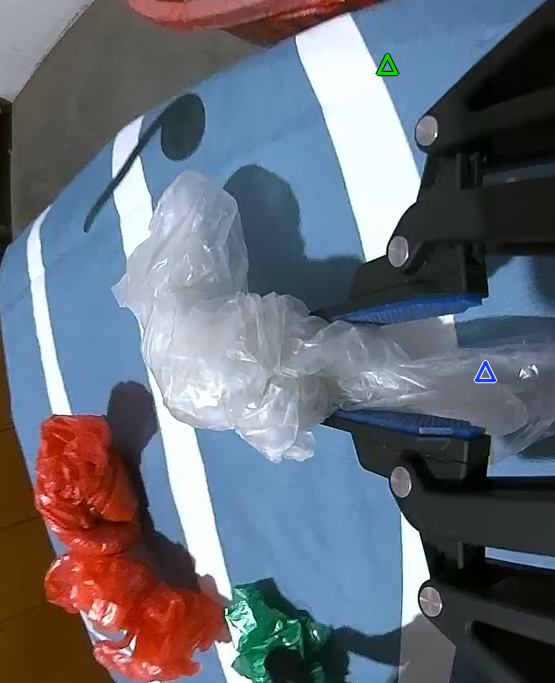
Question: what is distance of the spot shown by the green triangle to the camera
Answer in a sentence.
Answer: The scene depth at the spot shown by the green triangle is 12.3 centimetres.

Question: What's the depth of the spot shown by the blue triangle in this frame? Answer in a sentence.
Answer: The distance from the camera to the spot shown by the blue triangle is 10.3 centimetres.

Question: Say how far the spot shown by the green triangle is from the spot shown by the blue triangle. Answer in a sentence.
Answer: The spot shown by the green triangle and the spot shown by the blue triangle sit about 11.6 centimetres from each other.

